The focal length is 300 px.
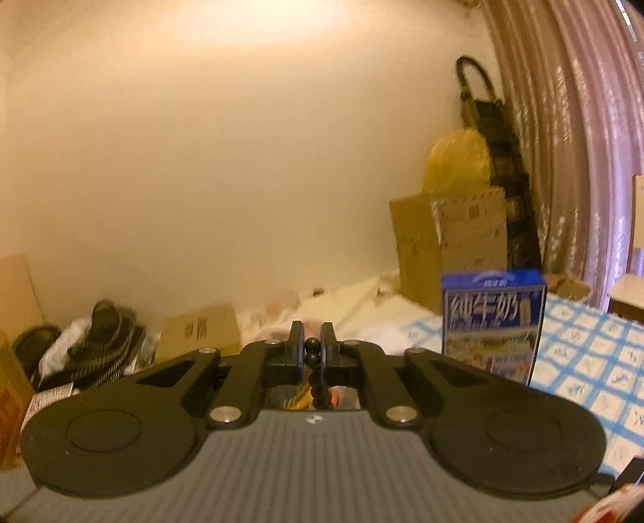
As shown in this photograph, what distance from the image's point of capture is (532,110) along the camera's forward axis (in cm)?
135.9

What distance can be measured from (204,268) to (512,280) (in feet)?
3.53

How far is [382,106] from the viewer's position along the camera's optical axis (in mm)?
1324

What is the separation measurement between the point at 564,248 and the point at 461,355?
156.8 centimetres

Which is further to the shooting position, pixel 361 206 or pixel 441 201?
pixel 361 206

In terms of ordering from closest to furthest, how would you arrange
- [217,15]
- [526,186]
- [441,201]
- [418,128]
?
[441,201], [217,15], [418,128], [526,186]

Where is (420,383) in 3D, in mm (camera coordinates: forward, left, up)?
(75, -30, -36)

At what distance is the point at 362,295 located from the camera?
1267 mm

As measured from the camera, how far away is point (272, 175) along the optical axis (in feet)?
3.96

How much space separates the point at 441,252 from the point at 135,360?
1.06 m

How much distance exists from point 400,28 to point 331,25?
1.472ft

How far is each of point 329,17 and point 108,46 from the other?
1.07 m

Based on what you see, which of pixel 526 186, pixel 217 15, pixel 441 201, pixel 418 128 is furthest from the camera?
pixel 526 186

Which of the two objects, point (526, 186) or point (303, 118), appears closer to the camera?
point (303, 118)

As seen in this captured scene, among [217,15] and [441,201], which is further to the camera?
[217,15]

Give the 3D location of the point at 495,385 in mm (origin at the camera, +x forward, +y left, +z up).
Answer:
(64, -49, -35)

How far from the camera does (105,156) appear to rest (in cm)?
94.7

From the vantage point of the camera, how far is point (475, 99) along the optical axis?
143.2cm

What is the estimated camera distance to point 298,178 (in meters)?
1.25

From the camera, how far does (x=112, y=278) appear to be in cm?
102.9

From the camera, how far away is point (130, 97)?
0.94 m

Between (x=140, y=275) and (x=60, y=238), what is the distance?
41.6 cm

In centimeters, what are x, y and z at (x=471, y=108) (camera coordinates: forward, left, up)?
(140.8, -91.0, 84.3)
